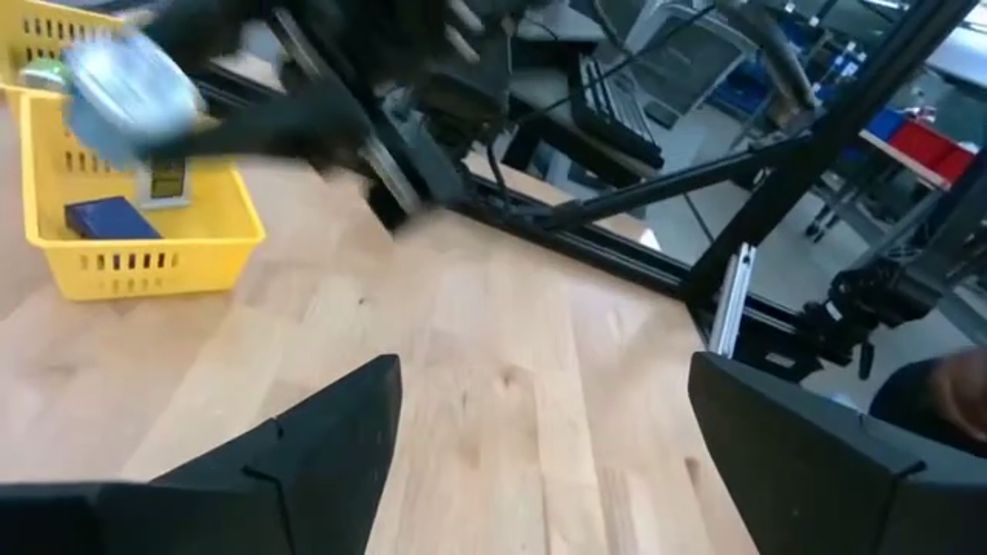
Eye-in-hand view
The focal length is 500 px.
Do I correct left or right to get aligned with the tray at pixel (x=141, y=269)?
Left
How far from the camera would you say the tray at pixel (x=141, y=269) is (inches)?
11.4 inches
